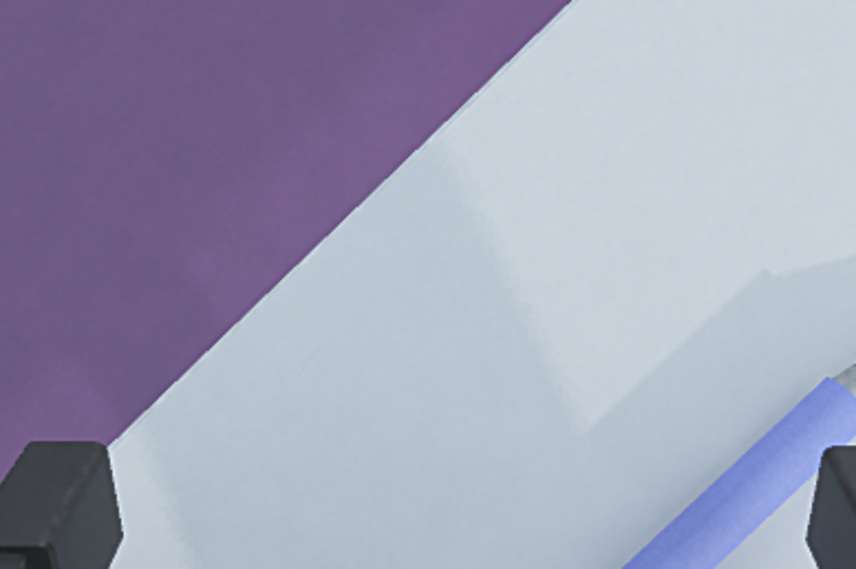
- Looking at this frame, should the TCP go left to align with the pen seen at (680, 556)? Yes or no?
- No.
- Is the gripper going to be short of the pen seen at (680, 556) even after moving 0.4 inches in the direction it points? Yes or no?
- Yes.
